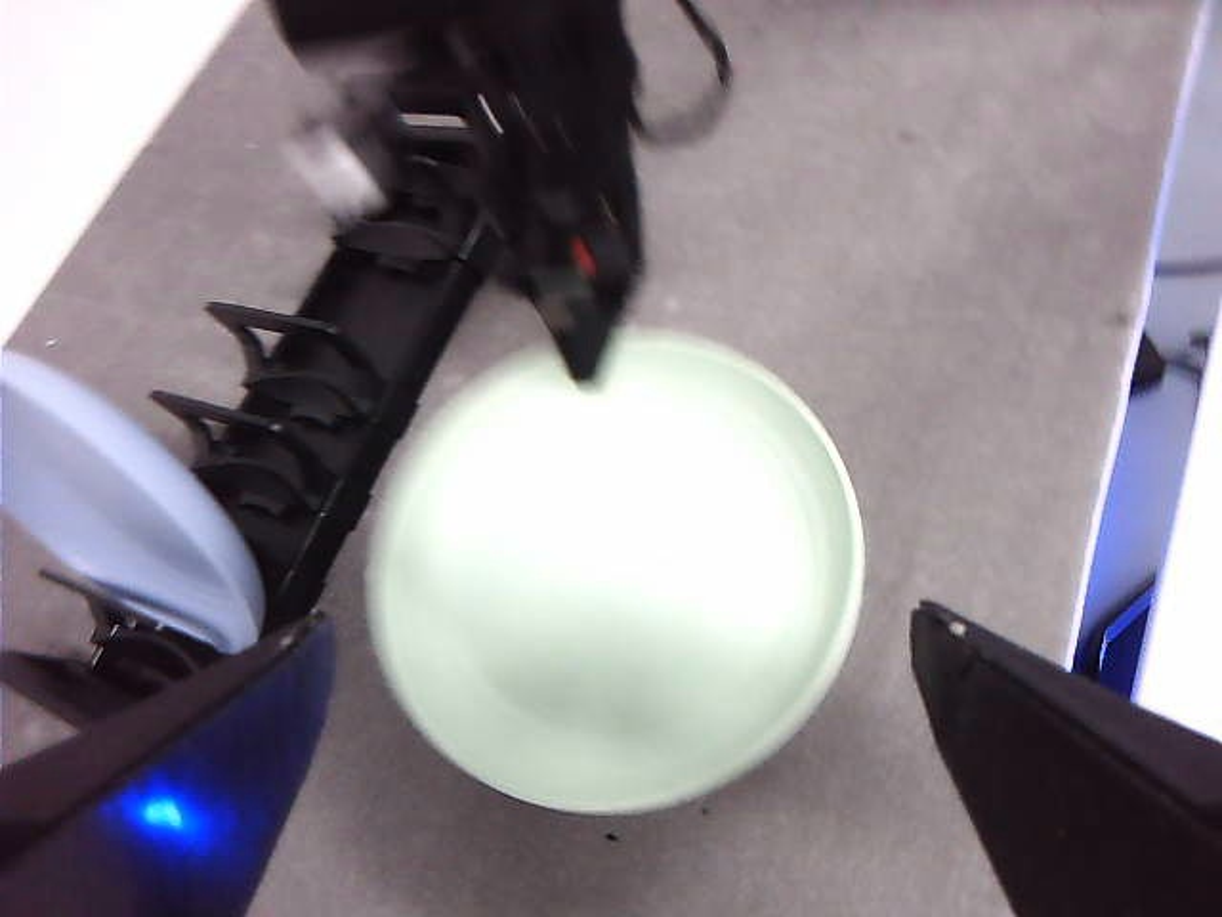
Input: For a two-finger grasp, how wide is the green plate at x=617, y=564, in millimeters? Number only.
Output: 186
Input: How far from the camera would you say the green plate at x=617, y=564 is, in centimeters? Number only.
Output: 35.3
